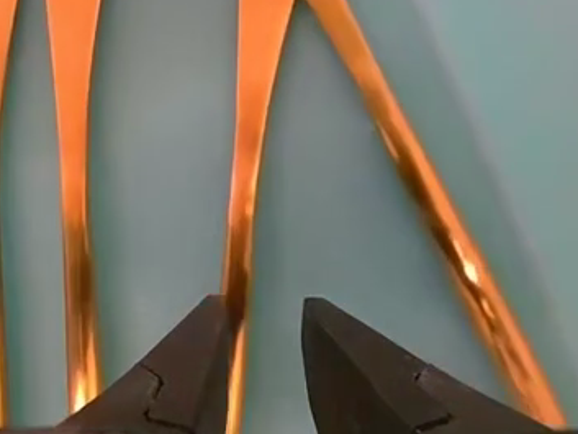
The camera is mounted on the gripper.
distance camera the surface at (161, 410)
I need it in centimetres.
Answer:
6.0 centimetres
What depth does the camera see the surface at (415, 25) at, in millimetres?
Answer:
117 millimetres
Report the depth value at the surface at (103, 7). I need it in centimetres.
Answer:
11.2 centimetres
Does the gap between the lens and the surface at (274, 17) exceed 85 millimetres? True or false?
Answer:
true
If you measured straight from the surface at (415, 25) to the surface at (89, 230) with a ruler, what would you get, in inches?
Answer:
3.3 inches
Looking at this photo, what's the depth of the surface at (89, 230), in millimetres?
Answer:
117 millimetres
